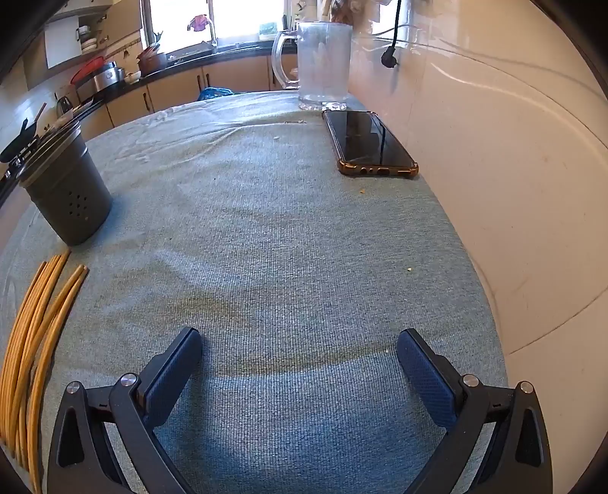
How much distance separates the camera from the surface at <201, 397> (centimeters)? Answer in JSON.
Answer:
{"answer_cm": 9.3}
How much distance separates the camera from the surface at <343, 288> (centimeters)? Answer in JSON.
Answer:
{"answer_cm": 12.9}
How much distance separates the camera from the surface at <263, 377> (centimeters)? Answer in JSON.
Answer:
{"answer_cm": 10.1}
